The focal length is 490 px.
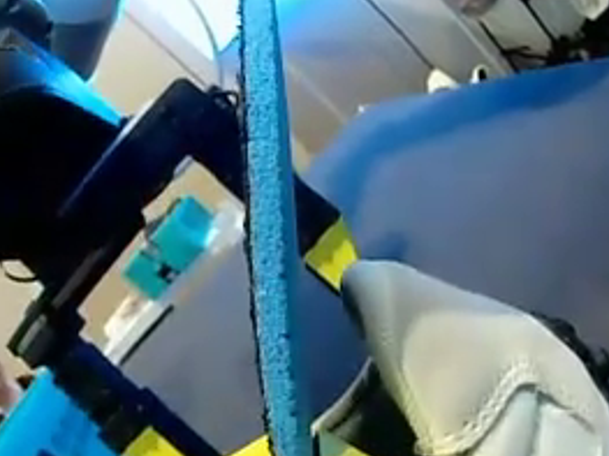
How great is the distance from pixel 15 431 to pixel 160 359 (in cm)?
33.6

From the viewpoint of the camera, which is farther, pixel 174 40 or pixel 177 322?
pixel 174 40

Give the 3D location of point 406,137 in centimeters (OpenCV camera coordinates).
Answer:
(13.3, -11.9, 62.4)

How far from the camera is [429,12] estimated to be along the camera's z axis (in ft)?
6.246

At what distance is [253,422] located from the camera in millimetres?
367

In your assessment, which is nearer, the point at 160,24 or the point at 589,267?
the point at 589,267

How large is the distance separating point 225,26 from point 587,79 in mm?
1750

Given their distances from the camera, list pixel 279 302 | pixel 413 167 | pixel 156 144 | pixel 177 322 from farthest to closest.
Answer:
pixel 177 322 → pixel 413 167 → pixel 156 144 → pixel 279 302

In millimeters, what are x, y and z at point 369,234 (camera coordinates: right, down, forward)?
(63, 7, 476)

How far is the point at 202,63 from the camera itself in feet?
7.105

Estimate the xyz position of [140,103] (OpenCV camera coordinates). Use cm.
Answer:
(-77.9, -59.9, 218.9)

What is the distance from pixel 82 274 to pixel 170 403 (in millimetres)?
428

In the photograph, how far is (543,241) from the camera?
0.849ft

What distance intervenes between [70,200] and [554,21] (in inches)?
78.87

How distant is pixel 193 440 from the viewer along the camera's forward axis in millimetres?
177

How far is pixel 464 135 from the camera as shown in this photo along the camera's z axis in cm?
47.4

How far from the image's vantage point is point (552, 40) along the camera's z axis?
1.702 metres

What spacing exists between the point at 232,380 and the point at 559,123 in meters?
0.377

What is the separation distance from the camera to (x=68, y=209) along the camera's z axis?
167 millimetres

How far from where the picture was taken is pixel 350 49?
205.3cm

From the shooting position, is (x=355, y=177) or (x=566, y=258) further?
(x=355, y=177)

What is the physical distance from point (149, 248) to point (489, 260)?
1.508 m

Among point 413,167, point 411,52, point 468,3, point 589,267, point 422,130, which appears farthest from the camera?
point 411,52
